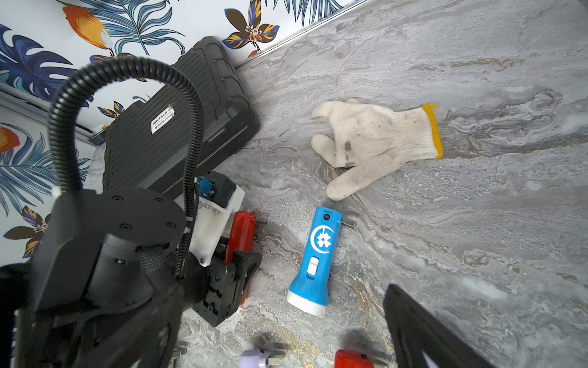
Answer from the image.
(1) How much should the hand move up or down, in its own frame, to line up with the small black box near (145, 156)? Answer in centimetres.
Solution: Down 5.9 cm
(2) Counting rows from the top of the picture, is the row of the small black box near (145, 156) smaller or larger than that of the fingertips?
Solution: Smaller
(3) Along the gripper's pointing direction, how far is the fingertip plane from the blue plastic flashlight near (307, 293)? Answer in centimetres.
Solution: 9.5 cm
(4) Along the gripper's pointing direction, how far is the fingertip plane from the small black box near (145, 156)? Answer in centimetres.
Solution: 32.9 cm
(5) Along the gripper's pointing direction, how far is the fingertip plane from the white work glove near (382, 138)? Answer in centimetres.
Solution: 22.0 cm
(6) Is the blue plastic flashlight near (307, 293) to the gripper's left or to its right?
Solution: Right
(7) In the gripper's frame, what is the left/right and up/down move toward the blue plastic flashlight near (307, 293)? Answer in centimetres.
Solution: Right 2.4 cm / down 12.5 cm
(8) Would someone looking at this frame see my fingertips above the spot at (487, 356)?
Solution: Yes
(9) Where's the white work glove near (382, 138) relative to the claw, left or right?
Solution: Right
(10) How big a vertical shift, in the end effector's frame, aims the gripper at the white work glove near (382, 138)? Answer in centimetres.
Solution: Up 0.8 cm
